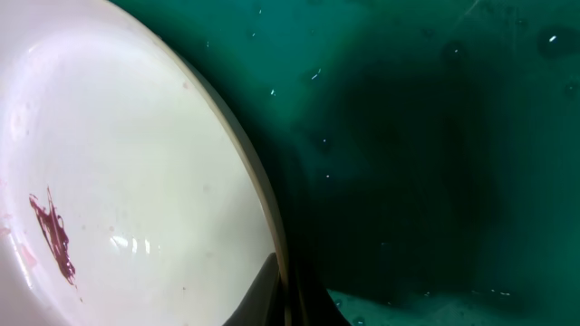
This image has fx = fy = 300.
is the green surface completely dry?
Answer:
No, it has droplets on it
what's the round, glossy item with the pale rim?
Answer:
A white plate
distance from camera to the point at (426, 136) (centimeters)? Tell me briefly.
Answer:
Around 7.6 cm.
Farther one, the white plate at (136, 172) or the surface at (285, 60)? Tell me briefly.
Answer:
the white plate at (136, 172)
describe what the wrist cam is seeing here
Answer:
A white plate with a dark red smear fills the left side of the view. It's over a dark green surface dotted with water droplets, with a shadow across it. The black tips of the gripper show at the bottom edge, next to the plate's rim.
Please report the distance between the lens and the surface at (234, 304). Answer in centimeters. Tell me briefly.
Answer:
Close to 11.0 cm.
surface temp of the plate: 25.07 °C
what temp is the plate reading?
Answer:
25.07 °C
